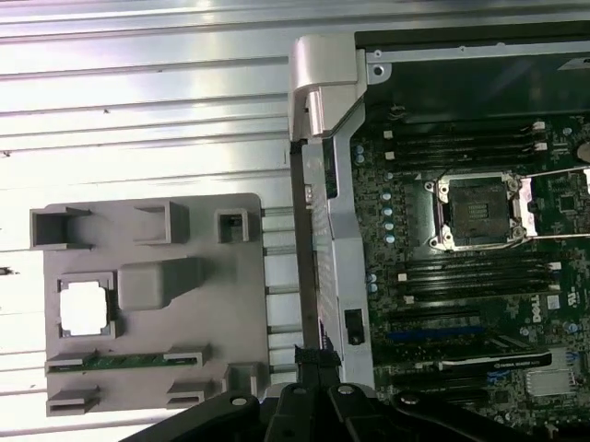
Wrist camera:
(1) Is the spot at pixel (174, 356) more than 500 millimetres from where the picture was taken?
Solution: No.
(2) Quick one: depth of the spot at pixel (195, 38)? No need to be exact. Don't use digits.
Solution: Three hundred eighty-one millimetres.
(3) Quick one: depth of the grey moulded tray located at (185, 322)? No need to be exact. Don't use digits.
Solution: Three hundred sixty-two millimetres.
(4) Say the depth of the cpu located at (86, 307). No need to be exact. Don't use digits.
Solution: Three hundred forty-five millimetres.
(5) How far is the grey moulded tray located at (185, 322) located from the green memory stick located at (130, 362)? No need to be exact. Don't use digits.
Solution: Sixty-one millimetres.
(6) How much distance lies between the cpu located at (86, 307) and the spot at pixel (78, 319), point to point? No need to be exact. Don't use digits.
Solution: Thirteen millimetres.
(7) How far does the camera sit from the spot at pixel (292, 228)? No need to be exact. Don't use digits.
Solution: Three hundred seventy-five millimetres.
